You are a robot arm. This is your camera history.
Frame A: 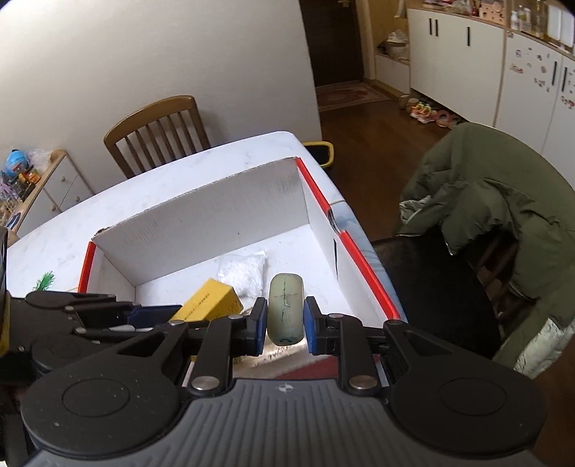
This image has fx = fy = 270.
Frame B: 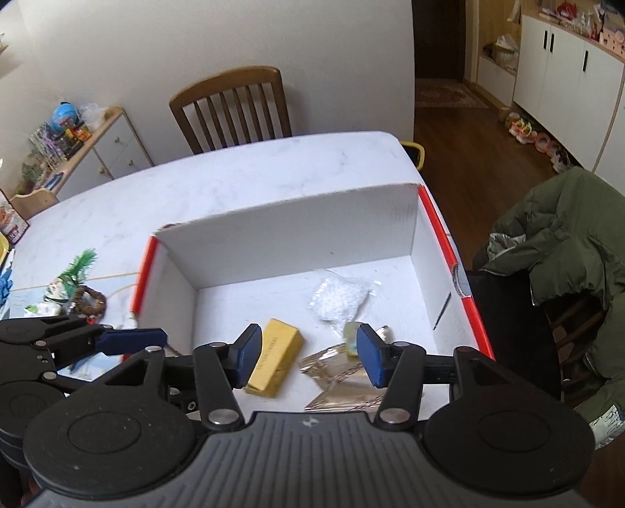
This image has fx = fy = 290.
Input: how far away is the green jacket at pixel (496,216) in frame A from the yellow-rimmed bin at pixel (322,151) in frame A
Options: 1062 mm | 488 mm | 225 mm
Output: 1062 mm
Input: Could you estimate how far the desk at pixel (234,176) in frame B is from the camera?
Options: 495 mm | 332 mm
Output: 495 mm
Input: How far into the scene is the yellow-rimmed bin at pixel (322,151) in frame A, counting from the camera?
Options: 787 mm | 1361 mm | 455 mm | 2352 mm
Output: 1361 mm
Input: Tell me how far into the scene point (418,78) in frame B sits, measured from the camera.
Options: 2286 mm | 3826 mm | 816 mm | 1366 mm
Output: 2286 mm
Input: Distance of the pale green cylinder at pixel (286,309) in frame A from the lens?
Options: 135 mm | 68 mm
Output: 135 mm
